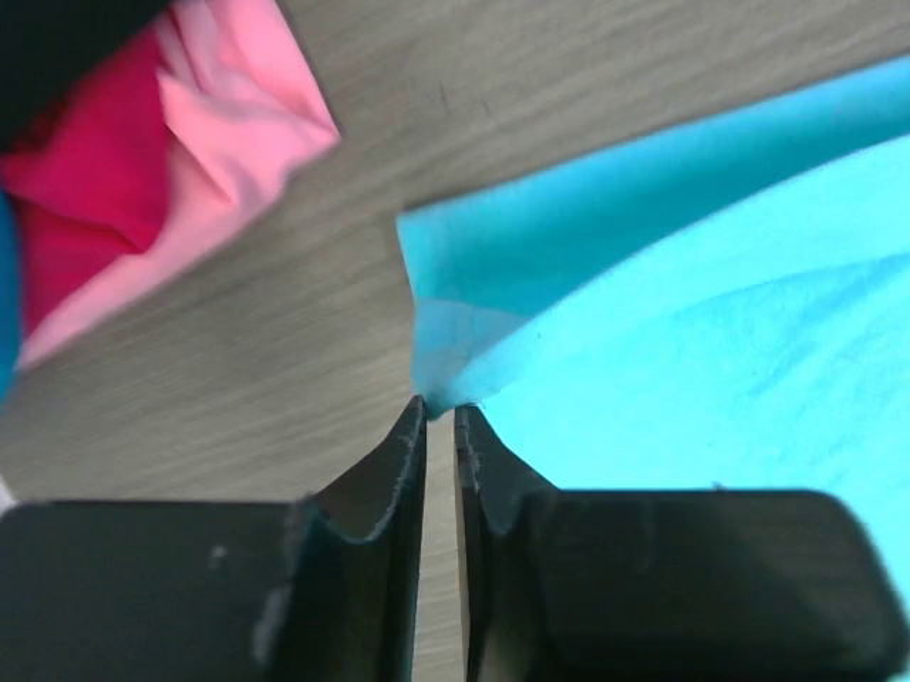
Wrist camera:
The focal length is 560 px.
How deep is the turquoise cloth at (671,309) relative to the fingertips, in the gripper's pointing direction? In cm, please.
6.6 centimeters in the pointing direction.
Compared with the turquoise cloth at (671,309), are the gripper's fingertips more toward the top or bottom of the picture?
The gripper's fingertips are closer to the bottom edge than the turquoise cloth at (671,309).
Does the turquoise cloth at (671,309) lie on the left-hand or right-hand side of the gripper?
Right, no doubt.
